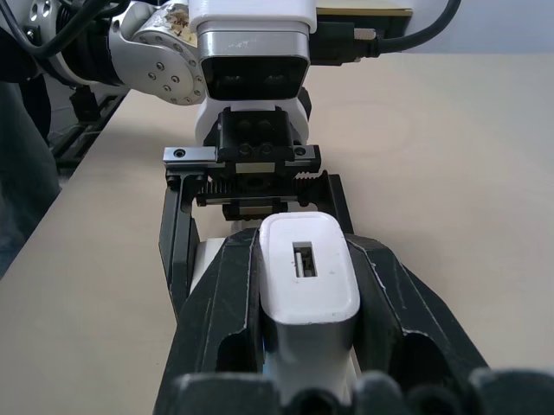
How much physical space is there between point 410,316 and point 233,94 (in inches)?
4.75

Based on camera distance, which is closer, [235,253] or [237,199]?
[235,253]

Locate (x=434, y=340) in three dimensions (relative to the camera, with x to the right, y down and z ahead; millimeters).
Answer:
(28, 23, 59)

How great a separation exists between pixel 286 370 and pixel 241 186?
0.340 feet

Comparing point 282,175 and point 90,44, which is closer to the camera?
point 282,175

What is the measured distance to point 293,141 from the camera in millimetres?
176

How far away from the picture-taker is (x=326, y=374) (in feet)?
0.259

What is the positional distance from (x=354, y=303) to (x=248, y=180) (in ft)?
0.343

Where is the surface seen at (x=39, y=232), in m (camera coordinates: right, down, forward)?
(-0.146, 0.016, 0.212)

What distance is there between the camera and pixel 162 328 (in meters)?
0.155

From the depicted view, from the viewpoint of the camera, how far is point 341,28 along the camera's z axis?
0.449 feet

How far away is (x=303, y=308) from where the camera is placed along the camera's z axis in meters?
0.071

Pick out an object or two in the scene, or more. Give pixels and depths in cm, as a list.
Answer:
- charger [307,277]: 7.6 cm

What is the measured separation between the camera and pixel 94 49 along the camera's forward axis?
227mm

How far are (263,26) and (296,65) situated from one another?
0.060 feet

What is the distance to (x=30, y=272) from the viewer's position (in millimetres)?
185

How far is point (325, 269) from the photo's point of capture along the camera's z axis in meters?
0.078

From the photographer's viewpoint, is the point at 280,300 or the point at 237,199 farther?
the point at 237,199
